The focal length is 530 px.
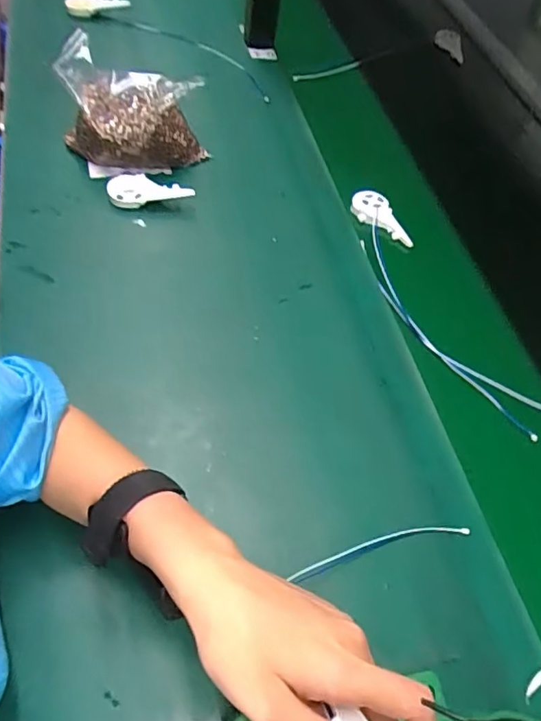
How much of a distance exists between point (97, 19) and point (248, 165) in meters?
0.475

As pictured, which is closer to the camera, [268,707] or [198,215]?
[268,707]

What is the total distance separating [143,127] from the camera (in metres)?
0.626

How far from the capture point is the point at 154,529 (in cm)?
28.7

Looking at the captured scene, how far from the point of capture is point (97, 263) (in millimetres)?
573

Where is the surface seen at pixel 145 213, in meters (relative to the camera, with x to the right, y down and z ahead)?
(-0.143, -0.168, 0.616)

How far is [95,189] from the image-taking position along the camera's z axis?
636 millimetres

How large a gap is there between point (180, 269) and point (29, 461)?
0.309 m

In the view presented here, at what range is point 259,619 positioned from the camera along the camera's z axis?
0.811 ft

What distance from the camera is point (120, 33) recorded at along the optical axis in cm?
92.4

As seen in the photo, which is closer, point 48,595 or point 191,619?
point 191,619

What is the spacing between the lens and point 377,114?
2.658 feet

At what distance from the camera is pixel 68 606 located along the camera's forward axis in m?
0.369

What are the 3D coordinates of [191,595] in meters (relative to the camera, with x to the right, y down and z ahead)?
(-0.039, 0.116, 0.258)

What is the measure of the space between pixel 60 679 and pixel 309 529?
0.656 ft

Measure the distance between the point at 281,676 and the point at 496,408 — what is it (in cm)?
36.8

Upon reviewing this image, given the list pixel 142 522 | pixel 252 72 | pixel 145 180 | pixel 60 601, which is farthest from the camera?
pixel 252 72

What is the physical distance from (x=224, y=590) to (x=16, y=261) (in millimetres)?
449

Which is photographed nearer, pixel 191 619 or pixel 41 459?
pixel 191 619

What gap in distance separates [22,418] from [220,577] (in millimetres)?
154

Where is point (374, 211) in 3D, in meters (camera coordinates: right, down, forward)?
(0.127, -0.181, 0.658)

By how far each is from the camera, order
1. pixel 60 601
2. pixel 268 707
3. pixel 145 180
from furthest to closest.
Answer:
pixel 145 180
pixel 60 601
pixel 268 707

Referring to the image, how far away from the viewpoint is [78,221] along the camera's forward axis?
603 millimetres
